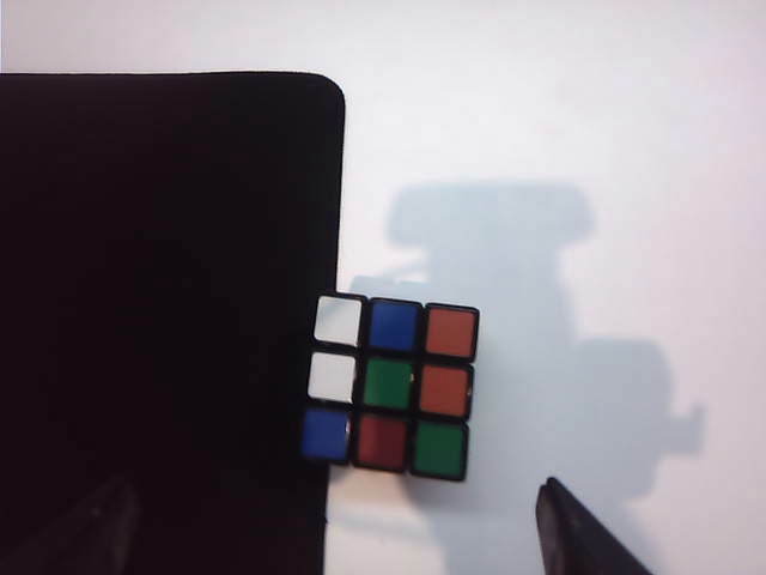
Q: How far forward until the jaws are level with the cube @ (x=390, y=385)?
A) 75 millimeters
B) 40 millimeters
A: A
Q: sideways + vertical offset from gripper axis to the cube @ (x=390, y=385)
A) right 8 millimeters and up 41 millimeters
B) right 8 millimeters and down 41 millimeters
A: B
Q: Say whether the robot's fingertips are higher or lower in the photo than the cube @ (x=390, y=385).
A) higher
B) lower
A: B
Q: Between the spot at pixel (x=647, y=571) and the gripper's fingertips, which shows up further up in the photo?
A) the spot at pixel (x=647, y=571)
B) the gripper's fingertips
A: B
